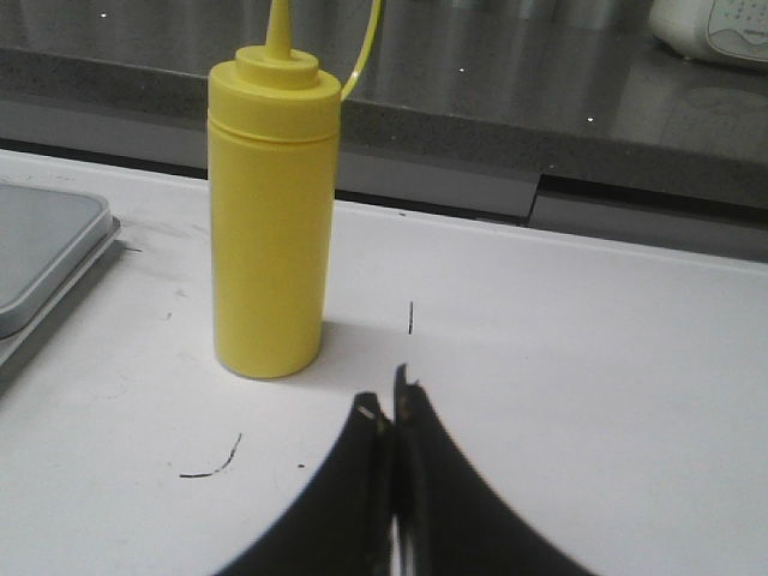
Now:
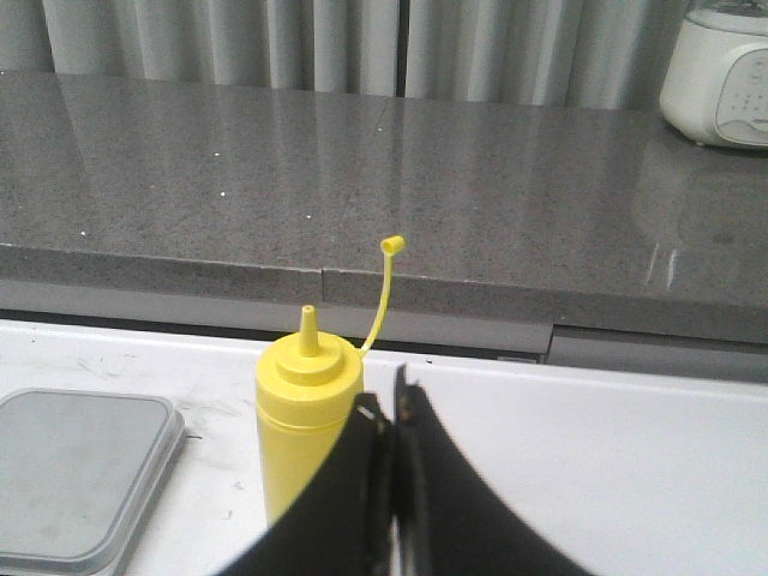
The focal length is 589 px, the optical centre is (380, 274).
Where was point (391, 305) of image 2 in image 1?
[366, 143]
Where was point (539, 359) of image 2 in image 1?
[520, 222]
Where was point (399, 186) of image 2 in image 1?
[378, 49]
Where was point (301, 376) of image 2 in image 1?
[268, 73]
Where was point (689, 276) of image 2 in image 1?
[686, 136]
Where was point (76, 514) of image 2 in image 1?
out of view
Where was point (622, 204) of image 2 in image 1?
[614, 85]
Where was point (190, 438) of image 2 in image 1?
[127, 250]
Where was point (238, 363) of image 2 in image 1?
[188, 196]
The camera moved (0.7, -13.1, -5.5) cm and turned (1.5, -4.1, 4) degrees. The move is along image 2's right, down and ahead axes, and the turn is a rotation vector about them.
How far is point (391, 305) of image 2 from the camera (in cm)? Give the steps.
Match in image 1: (366, 143)
Lens distortion: small
With the camera's turn undone = (366, 143) rotated by (-1.5, 4.1, -4) degrees = (400, 159)
Shift in y = 159 - 305 = -146 px
Pixels from centre = 159 - 274 = -115 px
Depth = (focal length * move down - pixels from centre * move ahead) / shift = (589 * (-13.1) - (-115) * (-5.5)) / (-146) = (-7715.9 - 632.5) / (-146) = -8348.4 / (-146) = 57.2 cm
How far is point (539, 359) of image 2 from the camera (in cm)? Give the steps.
Match in image 1: (520, 222)
Lens distortion: small
With the camera's turn undone = (520, 222) rotated by (-1.5, 4.1, -4) degrees = (561, 225)
Shift in y = 225 - 359 = -134 px
Pixels from centre = 225 - 274 = -49 px
Depth = (focal length * move down - pixels from centre * move ahead) / shift = (589 * (-13.1) - (-49) * (-5.5)) / (-134) = (-7715.9 - 269.5) / (-134) = -7985.4 / (-134) = 59.6 cm
